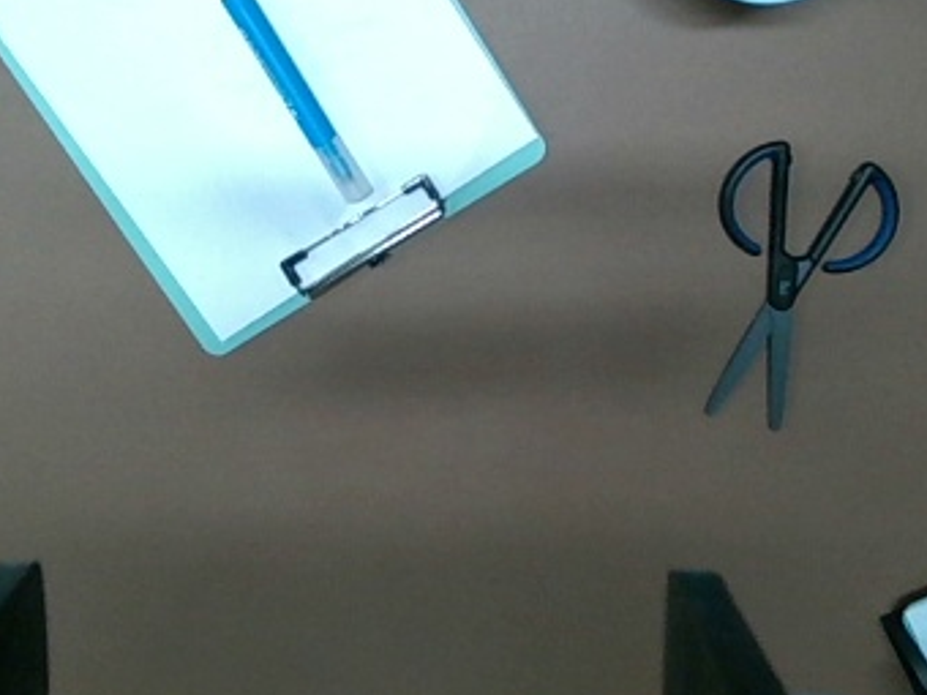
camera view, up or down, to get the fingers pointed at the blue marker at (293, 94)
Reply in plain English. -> For pointing at the blue marker at (293, 94), the required shift in the wrist image is up.
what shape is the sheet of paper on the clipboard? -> looks rectangular
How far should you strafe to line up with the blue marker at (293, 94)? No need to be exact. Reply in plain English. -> Relative to the jaws, the side-to-side position of the blue marker at (293, 94) is 2 inches left.
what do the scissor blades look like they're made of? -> They look like they're made of metal.
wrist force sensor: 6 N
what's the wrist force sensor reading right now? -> The wrist force sensor reads 6 N.
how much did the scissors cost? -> can't tell from the photo
